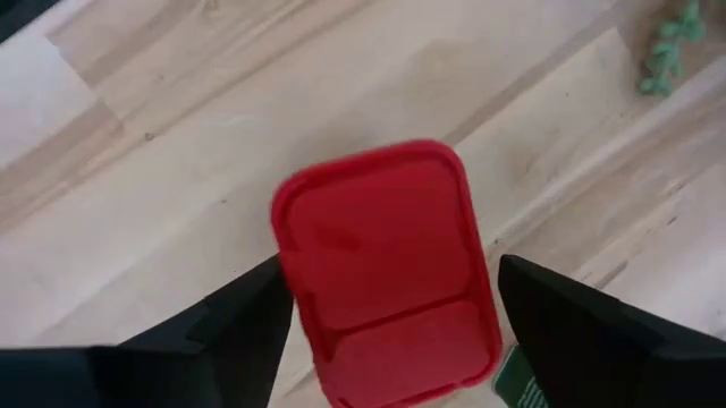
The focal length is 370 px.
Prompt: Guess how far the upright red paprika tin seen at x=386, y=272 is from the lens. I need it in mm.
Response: 81 millimeters

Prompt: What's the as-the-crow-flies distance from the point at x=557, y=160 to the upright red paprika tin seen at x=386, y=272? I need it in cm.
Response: 13.3 centimeters

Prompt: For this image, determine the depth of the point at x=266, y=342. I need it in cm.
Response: 8.2 centimeters

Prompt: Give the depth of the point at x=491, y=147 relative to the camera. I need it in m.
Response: 0.170 meters

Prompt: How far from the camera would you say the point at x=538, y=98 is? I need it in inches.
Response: 6.7 inches

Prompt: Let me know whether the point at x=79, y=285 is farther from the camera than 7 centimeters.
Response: Yes

